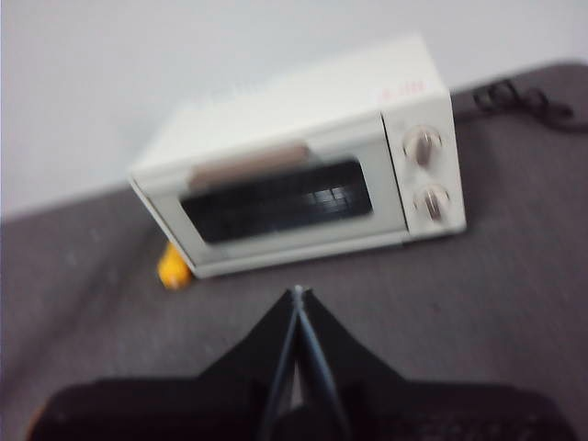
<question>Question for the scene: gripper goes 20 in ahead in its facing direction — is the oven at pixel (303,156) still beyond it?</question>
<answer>No.</answer>
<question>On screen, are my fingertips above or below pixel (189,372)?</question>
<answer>Above.</answer>
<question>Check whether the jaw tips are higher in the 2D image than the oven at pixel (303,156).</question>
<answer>No.</answer>
